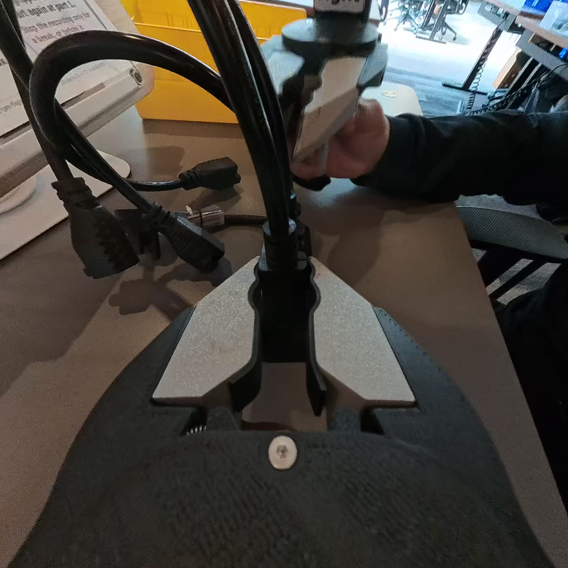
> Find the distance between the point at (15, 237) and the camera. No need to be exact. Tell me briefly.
Roughly 8 inches.
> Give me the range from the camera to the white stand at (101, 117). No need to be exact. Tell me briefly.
I'd estimate 8 inches.
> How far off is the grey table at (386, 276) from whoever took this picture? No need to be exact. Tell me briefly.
The camera is 9 inches from the grey table at (386, 276).
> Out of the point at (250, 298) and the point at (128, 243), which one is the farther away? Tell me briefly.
The point at (128, 243), it's more distant.
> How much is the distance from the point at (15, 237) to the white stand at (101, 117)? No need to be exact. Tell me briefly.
Best guess: 5 inches.
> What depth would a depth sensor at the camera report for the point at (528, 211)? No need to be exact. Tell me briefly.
About 64 inches.
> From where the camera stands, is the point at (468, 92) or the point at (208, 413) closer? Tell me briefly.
The closer one is the point at (208, 413).
